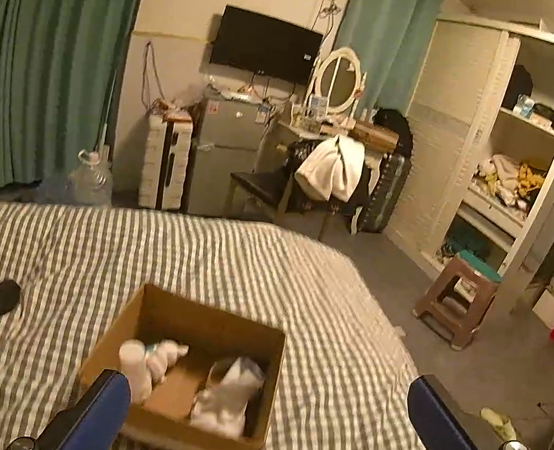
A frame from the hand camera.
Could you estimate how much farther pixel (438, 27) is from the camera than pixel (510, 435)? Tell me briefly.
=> 49.6 in, approximately.
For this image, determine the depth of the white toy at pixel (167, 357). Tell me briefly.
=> About 17.3 in from the camera.
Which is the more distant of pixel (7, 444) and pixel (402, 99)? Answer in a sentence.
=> The farther one is pixel (402, 99).
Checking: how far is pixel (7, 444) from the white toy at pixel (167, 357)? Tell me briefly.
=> Straight line: 10.4 in.
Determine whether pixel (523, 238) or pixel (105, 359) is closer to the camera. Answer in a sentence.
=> Pretty sure it's pixel (105, 359).
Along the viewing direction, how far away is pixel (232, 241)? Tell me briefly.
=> 31.2 in, roughly.
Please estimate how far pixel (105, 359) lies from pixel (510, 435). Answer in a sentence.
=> It's about 70.6 in.
